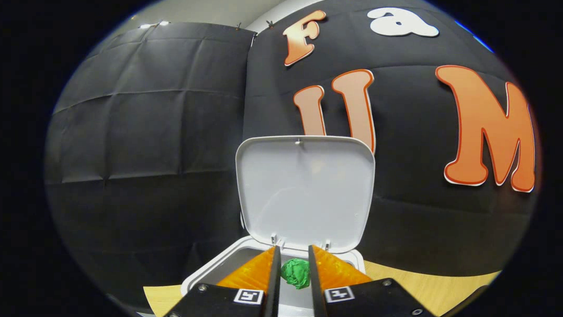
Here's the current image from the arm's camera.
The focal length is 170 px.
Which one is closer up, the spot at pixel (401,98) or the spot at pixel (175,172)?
the spot at pixel (401,98)
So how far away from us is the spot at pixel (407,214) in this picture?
31.3 centimeters
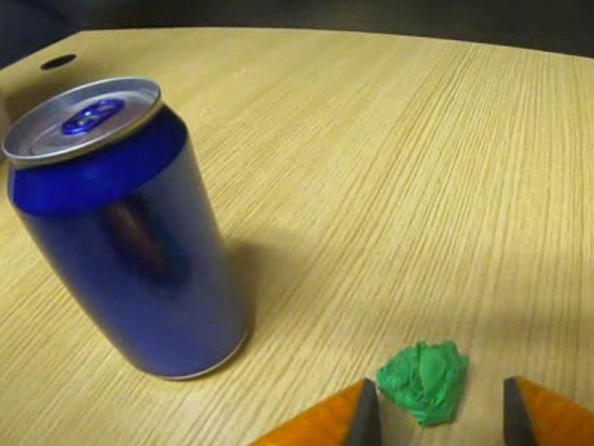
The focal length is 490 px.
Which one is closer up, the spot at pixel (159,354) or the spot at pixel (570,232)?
the spot at pixel (159,354)
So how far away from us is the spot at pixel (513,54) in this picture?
38.6 centimeters
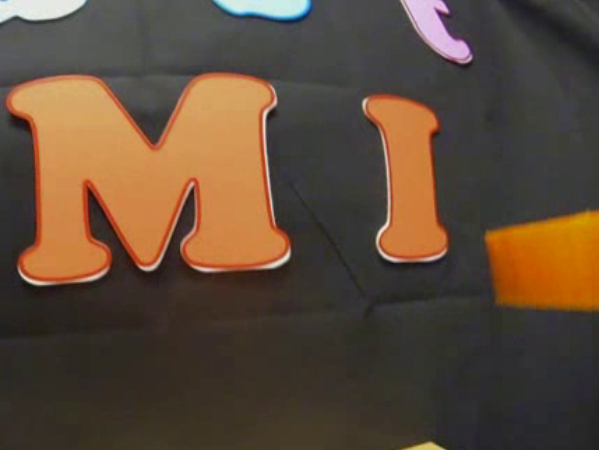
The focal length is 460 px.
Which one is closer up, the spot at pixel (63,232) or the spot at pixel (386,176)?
the spot at pixel (63,232)
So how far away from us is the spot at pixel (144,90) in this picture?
59.3 centimeters
